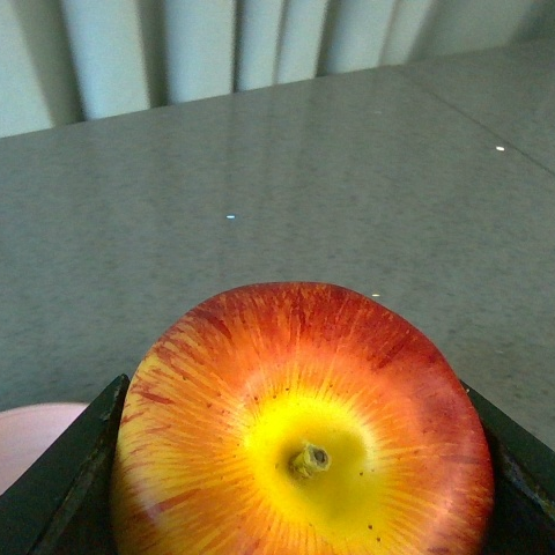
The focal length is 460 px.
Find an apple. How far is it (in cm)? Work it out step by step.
Location: (297, 421)
Opposite edges: (123, 418), (478, 418)
Size in pixels = 478 - 123 = 355 px
Real size ≈ 5.8 cm
Depth = focal length · real size / size in pixels = 460 · 5.8 / 355 = 7.5 cm
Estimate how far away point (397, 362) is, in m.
0.08
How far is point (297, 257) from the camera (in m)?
0.39
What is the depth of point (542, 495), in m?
0.07
